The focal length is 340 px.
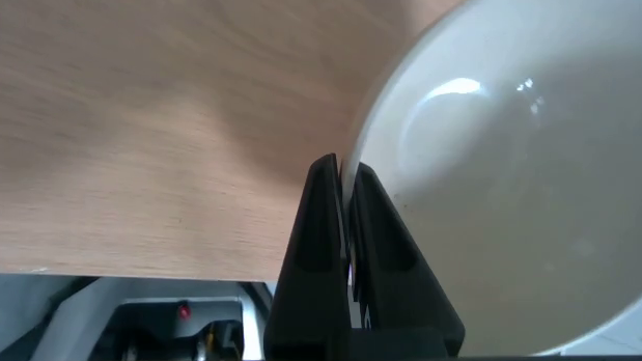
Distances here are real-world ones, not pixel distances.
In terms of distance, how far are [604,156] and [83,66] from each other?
201 millimetres

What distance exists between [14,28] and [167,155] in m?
0.050

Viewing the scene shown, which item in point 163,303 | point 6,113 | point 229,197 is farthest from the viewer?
point 163,303

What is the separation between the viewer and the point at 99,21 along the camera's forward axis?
9.9 centimetres

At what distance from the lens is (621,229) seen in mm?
144

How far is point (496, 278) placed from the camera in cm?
15.5

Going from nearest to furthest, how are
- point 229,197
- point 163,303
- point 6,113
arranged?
point 6,113 < point 229,197 < point 163,303

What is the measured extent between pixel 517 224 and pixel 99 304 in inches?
26.37

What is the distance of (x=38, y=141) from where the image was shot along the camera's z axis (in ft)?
0.303

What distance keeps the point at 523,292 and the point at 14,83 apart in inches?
7.90

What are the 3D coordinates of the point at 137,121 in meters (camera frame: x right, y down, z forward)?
(-0.059, -0.019, 0.107)

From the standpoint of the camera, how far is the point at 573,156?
153mm

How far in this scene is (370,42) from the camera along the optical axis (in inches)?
6.42

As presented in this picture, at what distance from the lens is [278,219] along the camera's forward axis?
0.143 meters

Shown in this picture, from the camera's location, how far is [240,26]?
126mm

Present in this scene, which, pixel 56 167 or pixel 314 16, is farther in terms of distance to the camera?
pixel 314 16

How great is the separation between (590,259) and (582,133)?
2.22 inches

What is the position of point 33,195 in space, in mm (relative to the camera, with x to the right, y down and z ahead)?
(-81, 4, 93)

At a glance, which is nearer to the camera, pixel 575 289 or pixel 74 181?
pixel 74 181

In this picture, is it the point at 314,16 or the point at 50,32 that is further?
the point at 314,16

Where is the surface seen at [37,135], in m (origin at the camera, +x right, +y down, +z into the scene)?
(-0.079, -0.013, 0.092)

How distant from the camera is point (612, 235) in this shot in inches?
5.76
